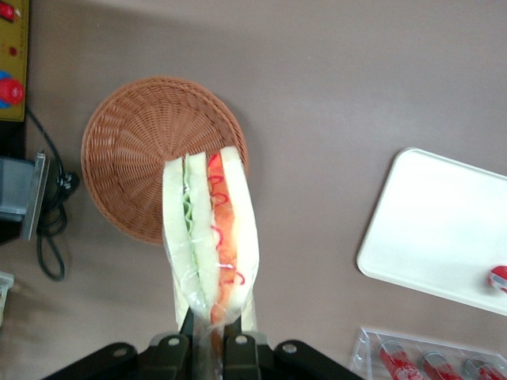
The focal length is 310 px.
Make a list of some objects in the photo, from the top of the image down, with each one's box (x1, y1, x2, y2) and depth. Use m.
- brown wicker basket: [82, 77, 248, 244]; 0.559 m
- red and white object: [162, 146, 259, 325]; 0.148 m
- white tray: [357, 148, 507, 315]; 0.594 m
- clear plastic container: [349, 328, 507, 380]; 0.648 m
- red soda can: [379, 340, 425, 380]; 0.598 m

